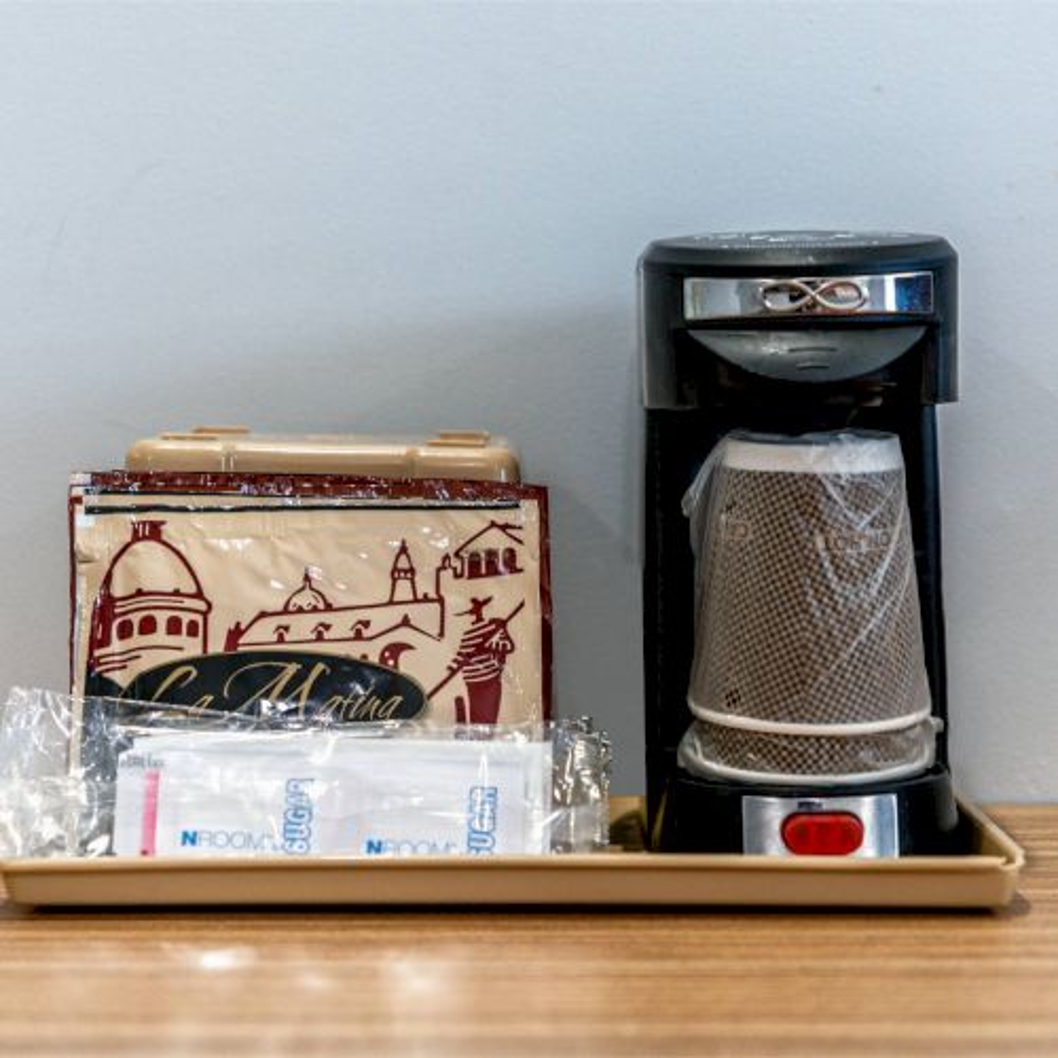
What distance is there between the coffee maker lid located at (800, 252) and the coffee maker located at (792, 396)? (Unit: centimetres) Reply in plain English.
Answer:
They're about 5.0 centimeters apart.
Which has the larger distance to the camera, the coffee maker lid or the spot at pixel (667, 191)? Reply in plain English.
Answer:
The more distant is the spot at pixel (667, 191).
Depth estimate for the coffee maker located at (792, 396), please. (Unit: centimetres) Reply in plain English.
Answer:
93.7 centimeters or so.
Need depth of the sweetener packet located at (331, 796) from the camera. (Unit: centimetres) Reply in plain English.
Answer:
I'd say 95.3 centimeters.
How far off is the spot at pixel (644, 229) from whoever took this picture? (Unit: centimetres) Reply in plain English.
Answer:
Approximately 106.6 centimeters.
How much distance separates the camera from the spot at pixel (809, 470)? (Unit: centimetres) Reply in plain English.
Answer:
94.2 centimeters from the camera.
is the spot at pixel (987, 153) further away than 200 centimeters from cam
(yes/no)
Answer:
no
